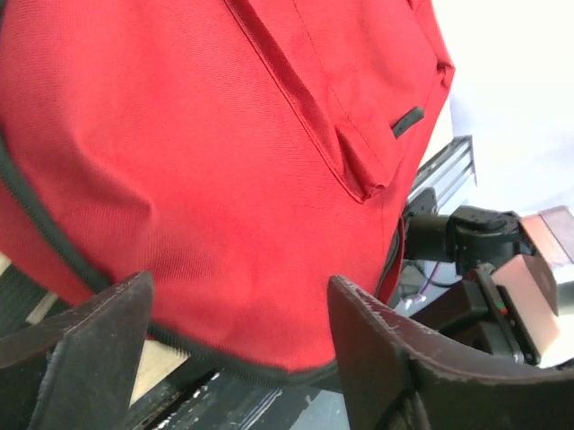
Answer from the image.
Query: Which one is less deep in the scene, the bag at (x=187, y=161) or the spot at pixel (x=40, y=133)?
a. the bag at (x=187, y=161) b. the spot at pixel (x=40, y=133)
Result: b
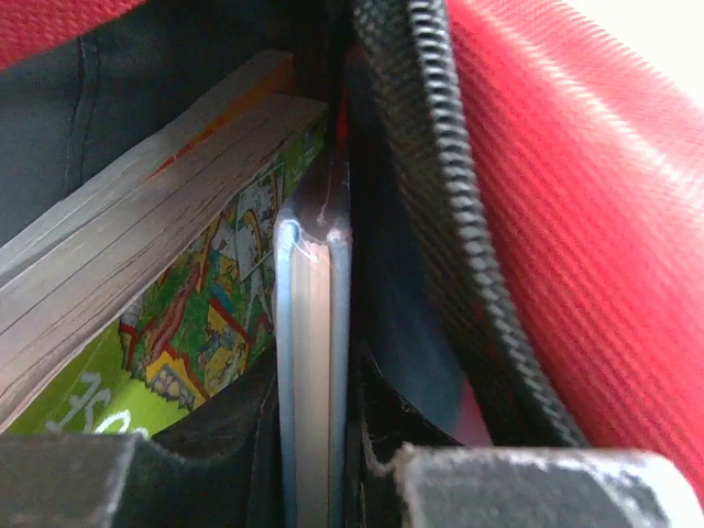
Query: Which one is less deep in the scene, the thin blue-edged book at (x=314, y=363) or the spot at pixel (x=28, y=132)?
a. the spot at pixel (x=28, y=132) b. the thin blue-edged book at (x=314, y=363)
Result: b
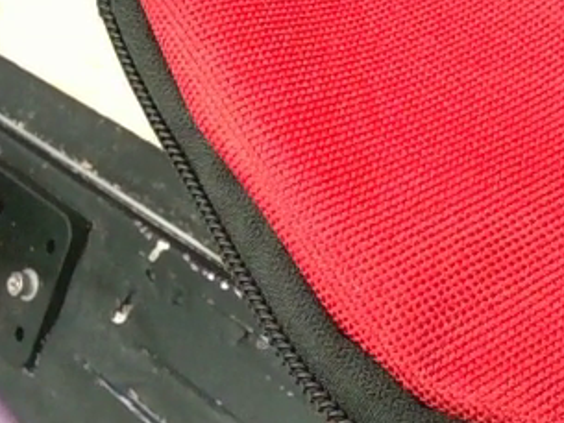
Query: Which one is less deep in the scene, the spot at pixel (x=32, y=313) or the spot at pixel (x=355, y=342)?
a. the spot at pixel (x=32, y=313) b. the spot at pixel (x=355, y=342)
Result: b
